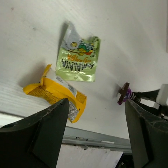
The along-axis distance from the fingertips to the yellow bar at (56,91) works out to 50 millimetres.
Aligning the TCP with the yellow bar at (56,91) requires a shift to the left.
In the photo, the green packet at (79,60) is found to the left of the gripper.
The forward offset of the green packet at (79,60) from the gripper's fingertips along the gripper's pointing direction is 125 millimetres.
